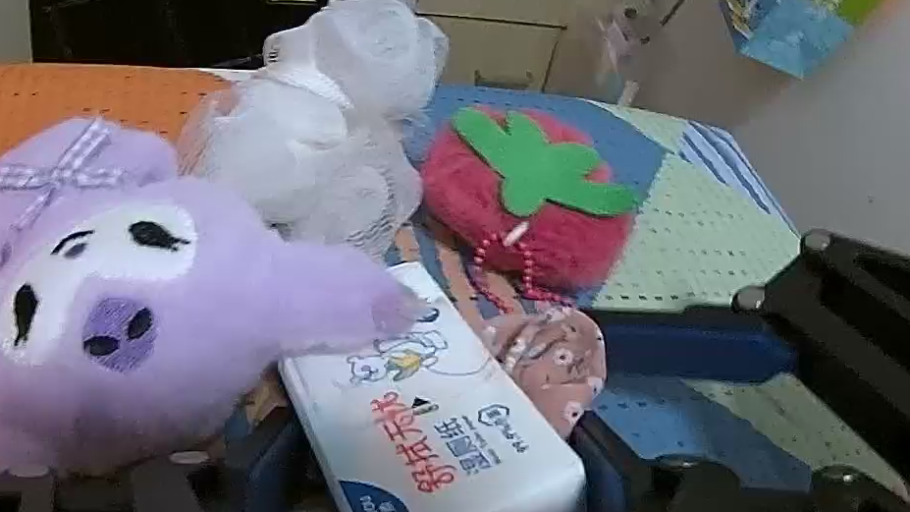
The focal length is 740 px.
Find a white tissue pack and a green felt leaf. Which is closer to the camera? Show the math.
White tissue pack: at (455, 488), depth ≈ 12.0 cm
Green felt leaf: at (536, 173), depth ≈ 20.2 cm
Compare the depths: 12.0 < 20.2
Answer: white tissue pack
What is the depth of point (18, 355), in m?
0.127
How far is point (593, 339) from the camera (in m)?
0.160
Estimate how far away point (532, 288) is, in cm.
21.5
